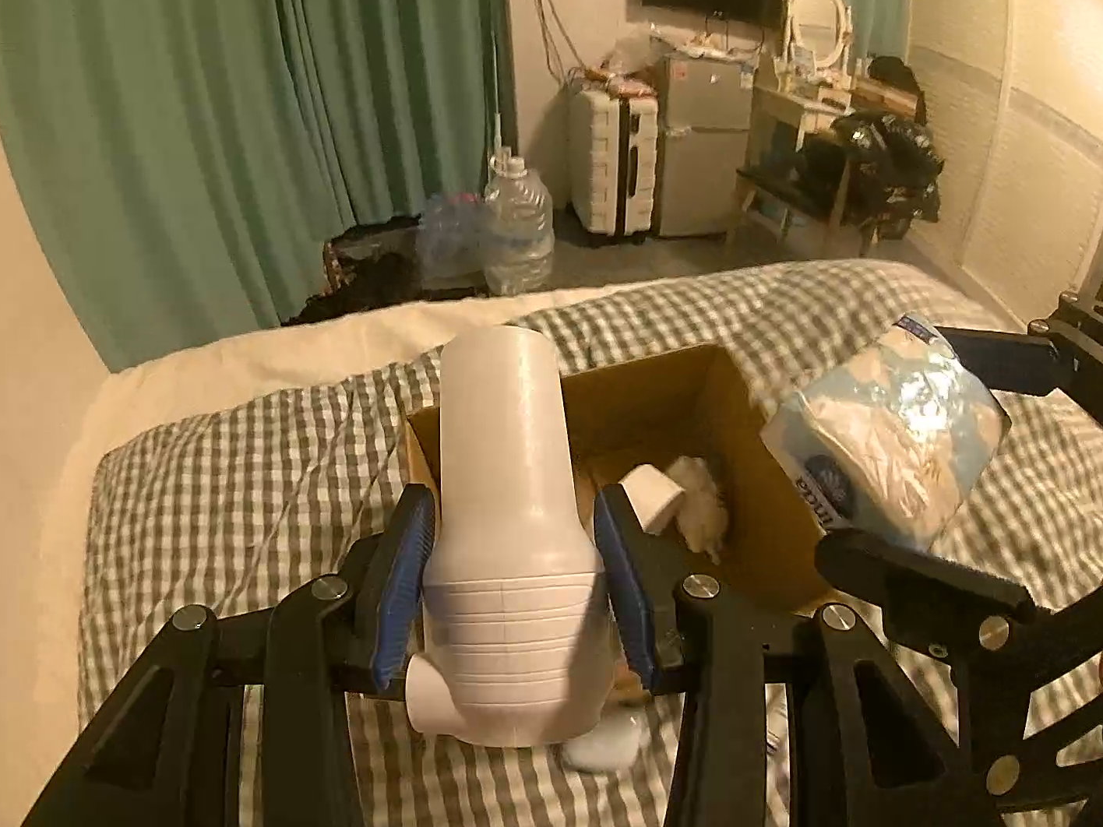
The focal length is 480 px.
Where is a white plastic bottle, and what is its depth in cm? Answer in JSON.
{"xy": [519, 202], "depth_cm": 150.4}
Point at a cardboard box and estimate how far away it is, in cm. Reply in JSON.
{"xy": [653, 409], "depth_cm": 34.0}
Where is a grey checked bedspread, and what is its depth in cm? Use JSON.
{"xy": [225, 508], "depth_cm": 34.3}
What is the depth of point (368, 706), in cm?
24.2
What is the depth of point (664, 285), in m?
0.50
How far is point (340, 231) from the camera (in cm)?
204.4
